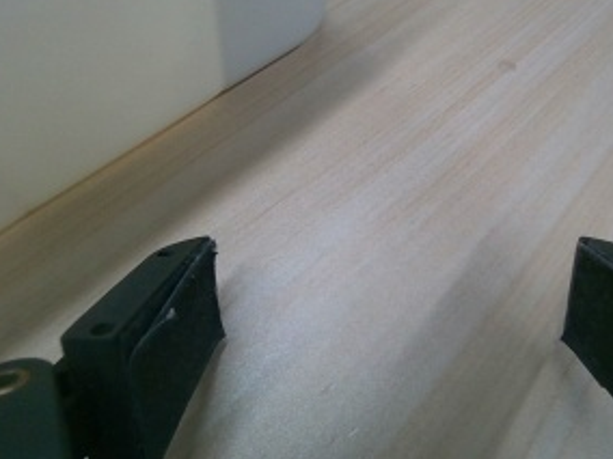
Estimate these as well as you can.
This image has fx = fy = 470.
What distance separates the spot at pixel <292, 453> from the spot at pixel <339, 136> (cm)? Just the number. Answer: 8.3
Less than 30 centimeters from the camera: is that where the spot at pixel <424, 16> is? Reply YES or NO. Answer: YES
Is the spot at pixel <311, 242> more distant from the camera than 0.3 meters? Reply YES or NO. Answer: NO
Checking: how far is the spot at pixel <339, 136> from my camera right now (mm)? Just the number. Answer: 134
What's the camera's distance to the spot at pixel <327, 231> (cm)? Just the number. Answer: 11.8
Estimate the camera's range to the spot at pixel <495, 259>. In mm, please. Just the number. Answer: 115
